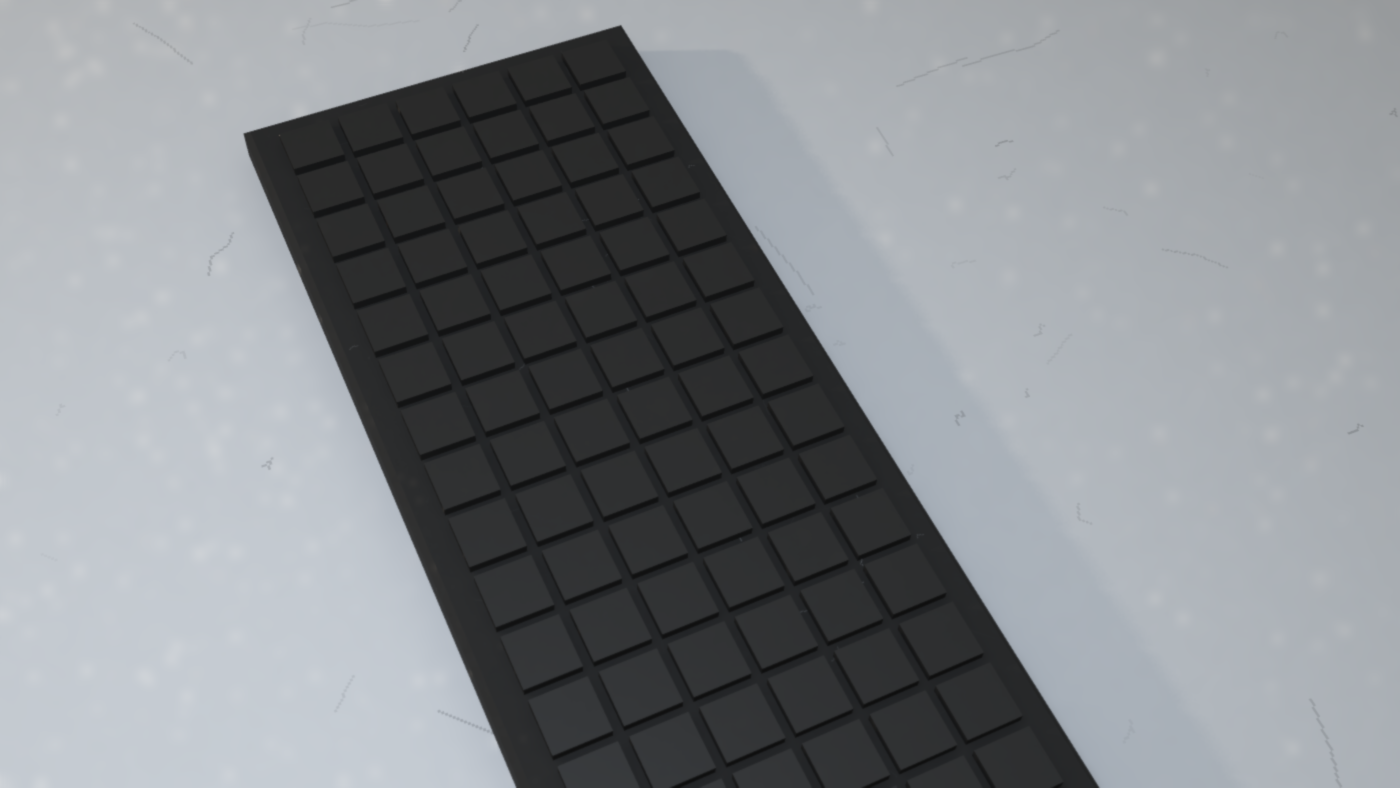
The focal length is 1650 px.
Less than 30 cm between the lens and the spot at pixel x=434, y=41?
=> no
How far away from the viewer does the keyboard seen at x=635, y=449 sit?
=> 45.7 cm
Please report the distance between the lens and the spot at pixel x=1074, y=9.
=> 59.0 cm
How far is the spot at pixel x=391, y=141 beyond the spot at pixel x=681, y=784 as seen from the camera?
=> 11.6 cm
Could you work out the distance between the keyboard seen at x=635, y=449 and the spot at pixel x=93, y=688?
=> 15.4 cm
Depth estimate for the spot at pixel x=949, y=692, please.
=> 41.6 cm
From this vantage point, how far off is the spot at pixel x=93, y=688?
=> 42.5 cm
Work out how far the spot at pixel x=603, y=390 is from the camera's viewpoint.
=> 46.8 cm
